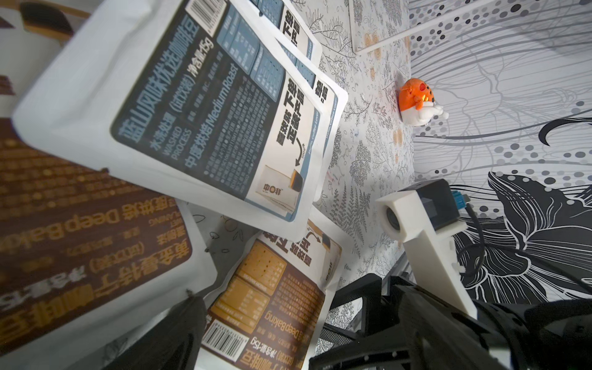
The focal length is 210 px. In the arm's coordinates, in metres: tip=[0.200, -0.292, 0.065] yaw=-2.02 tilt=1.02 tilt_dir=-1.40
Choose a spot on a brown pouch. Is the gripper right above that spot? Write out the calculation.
Brown pouch: pixel (272, 304)
Where the gripper would land: (253, 286)
Offset right in the image ≈ 0.011 m
Offset up in the image ≈ -0.012 m
Image right, in the arm's axes = (cos(yaw), sin(yaw)) = (cos(-2.02), sin(-2.02)) = (-0.434, -0.901)
Image up, in the arm's axes = (-sin(yaw), cos(yaw)) = (0.901, -0.434)
Move = offset right × image right + offset up × image up = 0.011 × (-0.434, -0.901) + (-0.012) × (0.901, -0.434) = (-0.016, -0.005) m
New position = tip + move = (0.200, -0.292) + (-0.016, -0.005) = (0.184, -0.297) m
Length of the move = √((-0.016)² + (-0.005)²) = 0.017 m
Lined up (within 0.02 m)? 0.017 < 0.02, so yes
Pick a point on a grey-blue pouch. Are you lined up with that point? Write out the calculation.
Grey-blue pouch: pixel (198, 121)
Where the gripper would land: (253, 286)
Offset right in the image ≈ -0.036 m
Offset up in the image ≈ 0.075 m
Image right, in the arm's axes = (cos(yaw), sin(yaw)) = (cos(-2.02), sin(-2.02)) = (-0.434, -0.901)
Image up, in the arm's axes = (-sin(yaw), cos(yaw)) = (0.901, -0.434)
Move = offset right × image right + offset up × image up = -0.036 × (-0.434, -0.901) + 0.075 × (0.901, -0.434) = (0.083, 0.000) m
New position = tip + move = (0.200, -0.292) + (0.083, 0.000) = (0.283, -0.292) m
Length of the move = √(0.083² + 0.000²) = 0.083 m
Lined up (within 0.02 m)? 0.083 ≥ 0.02, so no
